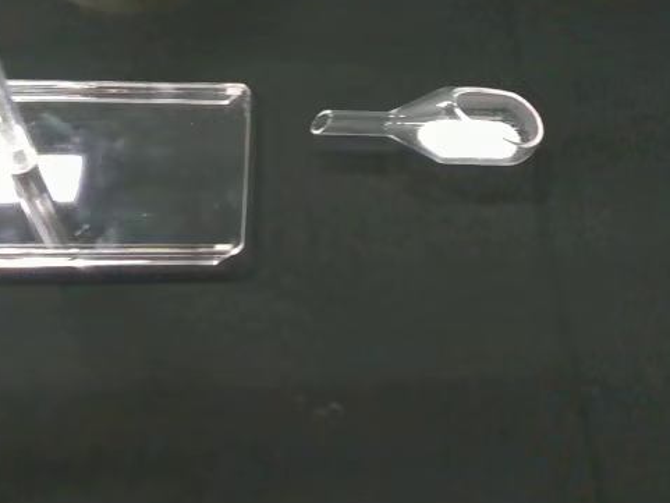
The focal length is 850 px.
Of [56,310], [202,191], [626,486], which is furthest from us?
[202,191]

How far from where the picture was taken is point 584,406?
33.8 centimetres

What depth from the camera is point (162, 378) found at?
33.9cm

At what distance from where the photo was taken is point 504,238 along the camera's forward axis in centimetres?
37.6

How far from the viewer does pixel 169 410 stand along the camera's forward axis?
1.089 feet

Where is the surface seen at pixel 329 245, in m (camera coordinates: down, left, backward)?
(-0.002, 0.002, -0.373)

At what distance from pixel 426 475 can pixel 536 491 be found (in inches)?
1.63

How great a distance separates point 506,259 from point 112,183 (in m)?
0.179

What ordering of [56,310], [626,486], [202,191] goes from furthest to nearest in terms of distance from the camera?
[202,191]
[56,310]
[626,486]

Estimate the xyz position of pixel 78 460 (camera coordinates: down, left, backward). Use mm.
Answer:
(77, 95, -321)

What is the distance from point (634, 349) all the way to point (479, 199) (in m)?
0.093

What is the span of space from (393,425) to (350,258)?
77mm

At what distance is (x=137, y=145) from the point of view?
39.6cm

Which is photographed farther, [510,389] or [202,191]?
[202,191]

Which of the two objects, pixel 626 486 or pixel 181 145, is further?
pixel 181 145

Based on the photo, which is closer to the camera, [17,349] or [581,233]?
[17,349]

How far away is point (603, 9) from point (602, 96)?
65 mm

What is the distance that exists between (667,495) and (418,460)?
0.094m

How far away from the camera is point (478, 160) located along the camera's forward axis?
39.9 cm

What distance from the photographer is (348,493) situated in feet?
1.042

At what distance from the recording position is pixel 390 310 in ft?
1.170

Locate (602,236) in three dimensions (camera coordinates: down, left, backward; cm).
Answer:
(-0.7, -11.9, -37.9)

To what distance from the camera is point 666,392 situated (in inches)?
13.45
